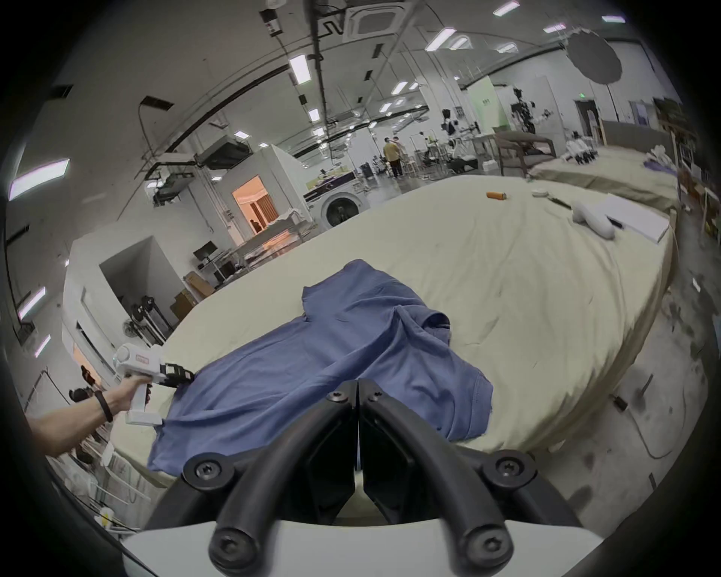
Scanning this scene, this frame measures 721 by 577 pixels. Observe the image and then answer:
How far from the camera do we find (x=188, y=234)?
4907 mm

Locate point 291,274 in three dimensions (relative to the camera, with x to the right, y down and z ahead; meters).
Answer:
(-0.255, -0.054, 0.756)

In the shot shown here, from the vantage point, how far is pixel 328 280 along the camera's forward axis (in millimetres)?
524

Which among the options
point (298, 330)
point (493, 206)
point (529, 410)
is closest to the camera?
point (529, 410)

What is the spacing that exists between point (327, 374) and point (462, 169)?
520.0cm

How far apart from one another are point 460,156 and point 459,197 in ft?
15.057

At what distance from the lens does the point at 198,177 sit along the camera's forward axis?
16.005ft

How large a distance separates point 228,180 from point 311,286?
24.940 feet

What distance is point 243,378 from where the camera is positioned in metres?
0.349

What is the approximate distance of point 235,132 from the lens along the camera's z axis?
6024 mm

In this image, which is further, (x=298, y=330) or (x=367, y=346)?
(x=298, y=330)

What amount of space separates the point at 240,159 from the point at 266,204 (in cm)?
182.8

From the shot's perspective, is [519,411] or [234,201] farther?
[234,201]

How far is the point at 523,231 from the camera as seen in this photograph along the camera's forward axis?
341 mm

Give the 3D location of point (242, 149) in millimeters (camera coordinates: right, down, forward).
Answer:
(-3643, -4299, 5008)

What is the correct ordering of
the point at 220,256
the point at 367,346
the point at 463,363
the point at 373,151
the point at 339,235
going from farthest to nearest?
the point at 373,151 → the point at 220,256 → the point at 339,235 → the point at 367,346 → the point at 463,363

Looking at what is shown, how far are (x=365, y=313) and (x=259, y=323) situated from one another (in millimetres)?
333

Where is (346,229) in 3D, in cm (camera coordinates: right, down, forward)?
(-6.8, -27.8, 97.3)

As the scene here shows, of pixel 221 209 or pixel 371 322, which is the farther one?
pixel 221 209

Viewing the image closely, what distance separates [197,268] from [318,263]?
20.602ft

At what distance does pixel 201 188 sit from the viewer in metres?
5.052

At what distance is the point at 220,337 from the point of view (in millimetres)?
573

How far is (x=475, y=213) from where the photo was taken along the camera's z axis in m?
0.510
